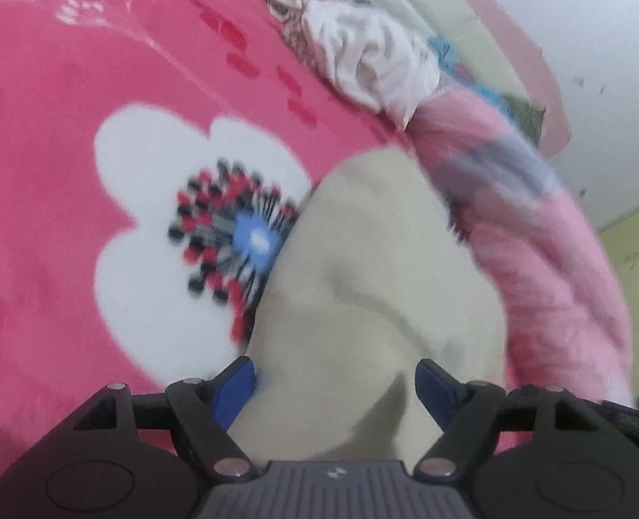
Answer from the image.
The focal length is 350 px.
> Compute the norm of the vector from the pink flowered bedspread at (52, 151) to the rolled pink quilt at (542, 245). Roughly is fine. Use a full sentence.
The pink flowered bedspread at (52, 151) and the rolled pink quilt at (542, 245) are 63 cm apart.
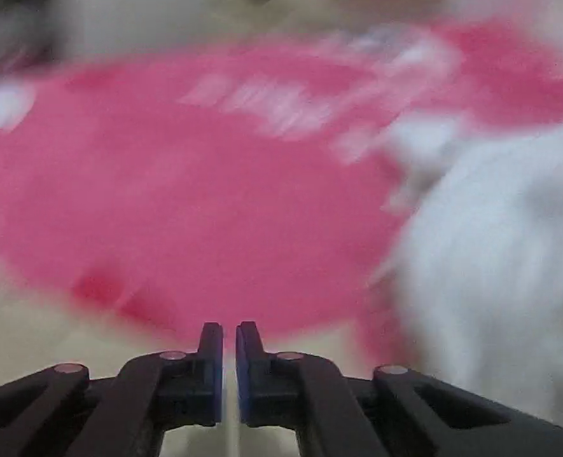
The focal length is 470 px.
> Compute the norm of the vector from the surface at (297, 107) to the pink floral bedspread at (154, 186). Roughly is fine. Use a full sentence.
The surface at (297, 107) and the pink floral bedspread at (154, 186) are 19 cm apart.
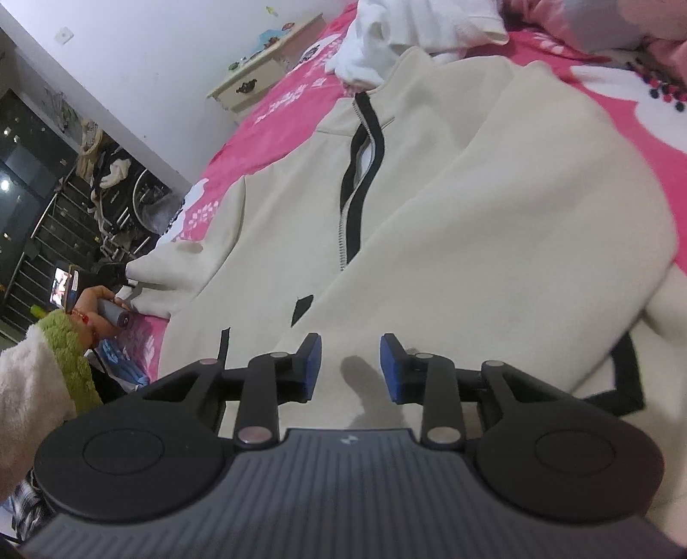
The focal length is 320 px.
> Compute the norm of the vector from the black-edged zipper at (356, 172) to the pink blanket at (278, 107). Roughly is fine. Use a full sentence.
The black-edged zipper at (356, 172) and the pink blanket at (278, 107) are 42 cm apart.
